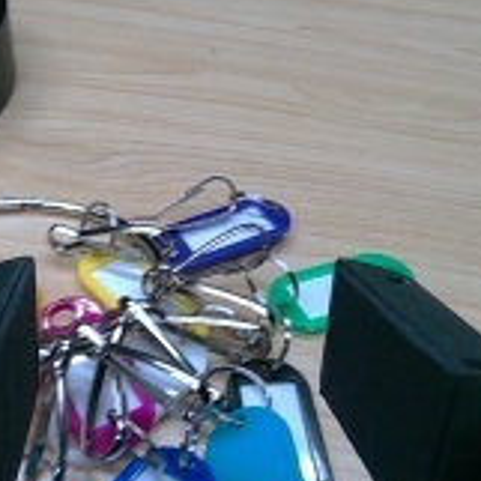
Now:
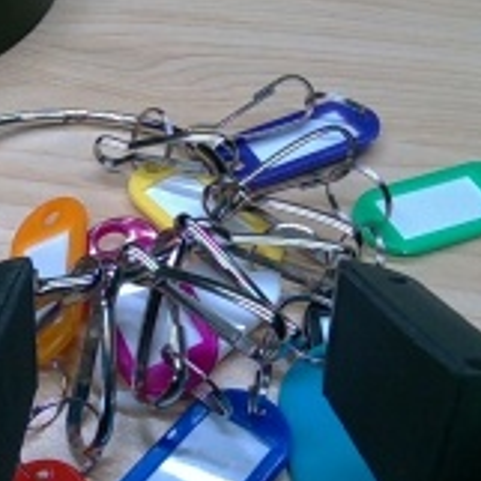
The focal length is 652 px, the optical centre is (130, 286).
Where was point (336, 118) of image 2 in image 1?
[255, 213]
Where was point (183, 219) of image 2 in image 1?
[125, 300]
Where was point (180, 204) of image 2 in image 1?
[123, 287]
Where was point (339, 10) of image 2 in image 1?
[259, 117]
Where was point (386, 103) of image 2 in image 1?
[297, 200]
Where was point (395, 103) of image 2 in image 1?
[305, 200]
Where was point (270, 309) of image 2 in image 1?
[198, 378]
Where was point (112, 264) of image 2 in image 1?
[64, 339]
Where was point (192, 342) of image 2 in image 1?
[133, 406]
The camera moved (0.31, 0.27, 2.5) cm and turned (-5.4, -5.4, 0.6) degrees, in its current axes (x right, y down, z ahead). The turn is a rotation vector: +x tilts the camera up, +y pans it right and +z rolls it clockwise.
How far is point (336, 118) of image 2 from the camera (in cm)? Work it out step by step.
In image 1: (255, 213)
Lens distortion: small
Corrected for the turn = (255, 213) rotated by (5.4, 5.4, -0.6) degrees = (321, 146)
Disparity in y = 146 - 118 = 28 px
Pixels from centre = 146 - 286 = -140 px
Depth = (focal length × move down - pixels from centre × move ahead) / disparity = (652 × 0.27 - (-140) × 2.5) / 28 = (176.04 - (-350)) / 28 = 526.04 / 28 = 18.8 cm
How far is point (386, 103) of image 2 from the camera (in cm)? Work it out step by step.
In image 1: (297, 200)
Lens distortion: small
Corrected for the turn = (297, 200) rotated by (5.4, 5.4, -0.6) degrees = (367, 131)
Disparity in y = 131 - 103 = 28 px
Pixels from centre = 131 - 286 = -155 px
Depth = (focal length × move down - pixels from centre × move ahead) / disparity = (652 × 0.27 - (-155) × 2.5) / 28 = (176.04 - (-387.5)) / 28 = 563.54 / 28 = 20.1 cm
